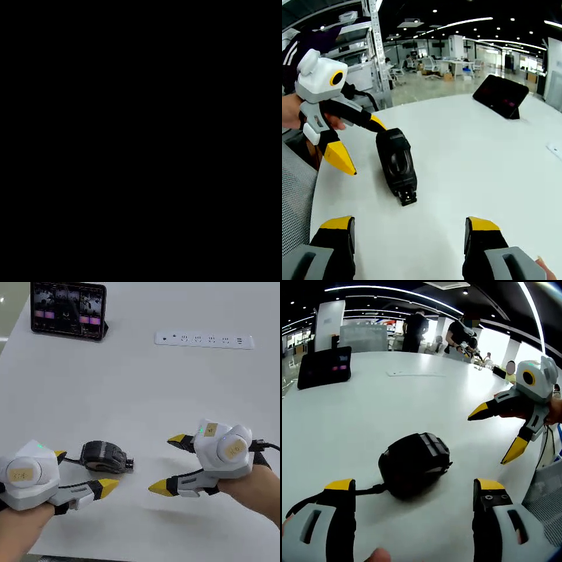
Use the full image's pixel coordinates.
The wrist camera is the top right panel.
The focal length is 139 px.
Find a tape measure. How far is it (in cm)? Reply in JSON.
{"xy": [398, 163], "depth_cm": 19.5}
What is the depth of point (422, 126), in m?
0.39
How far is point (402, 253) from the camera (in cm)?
14.1
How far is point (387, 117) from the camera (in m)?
0.48
